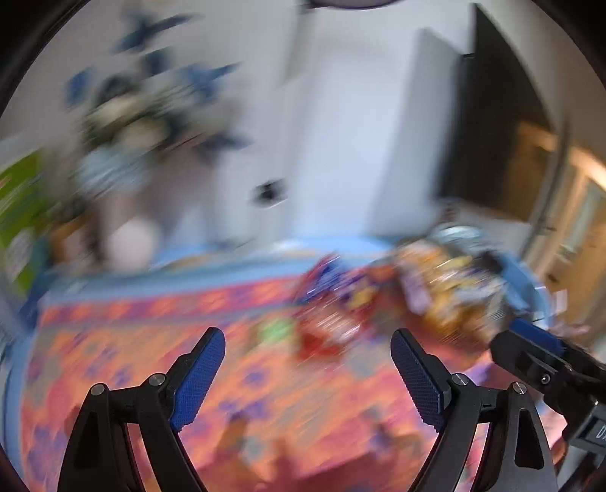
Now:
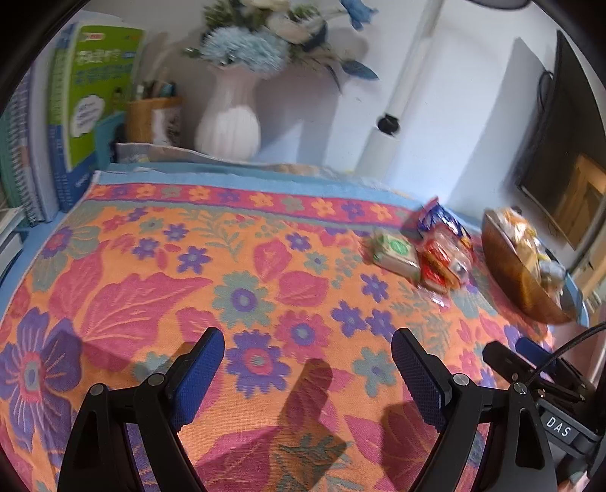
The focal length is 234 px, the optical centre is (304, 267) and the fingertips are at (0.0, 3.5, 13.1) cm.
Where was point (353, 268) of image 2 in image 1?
[241, 358]
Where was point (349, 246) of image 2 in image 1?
[240, 335]
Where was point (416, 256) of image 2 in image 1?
[297, 335]
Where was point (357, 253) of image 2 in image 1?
[247, 341]
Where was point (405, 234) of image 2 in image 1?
[293, 306]
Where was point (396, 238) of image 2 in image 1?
[282, 317]
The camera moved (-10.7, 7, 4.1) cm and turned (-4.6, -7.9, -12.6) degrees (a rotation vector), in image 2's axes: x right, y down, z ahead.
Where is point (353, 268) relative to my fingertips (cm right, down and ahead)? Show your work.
In image 1: (241, 358)
Lens distortion: too large to triangulate
Estimated depth ≈ 22.1 cm
Right of the camera = (x − centre x) × depth / focal length = (353 − 304) × 22.1 / 234 = 4.6 cm
Down from the camera = (y − centre y) × depth / focal length = (268 − 267) × 22.1 / 234 = 0.1 cm
Offset = (right, down, depth) − fingertips = (4.6, 0.1, 22.1) − (0.0, 3.5, 13.1) = (4.6, -3.4, 9.0) cm
Would the fingertips close on that exact spot? no
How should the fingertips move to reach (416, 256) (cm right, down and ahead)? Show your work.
In image 1: (297, 335)
Lens distortion: too large to triangulate
Estimated depth ≈ 23.4 cm
Right of the camera ≈ 12.3 cm
Down from the camera ≈ -1.2 cm
Offset = (right, down, depth) − fingertips = (12.3, -1.2, 23.4) − (0.0, 3.5, 13.1) = (12.3, -4.7, 10.3) cm
Would the fingertips close on that exact spot? no
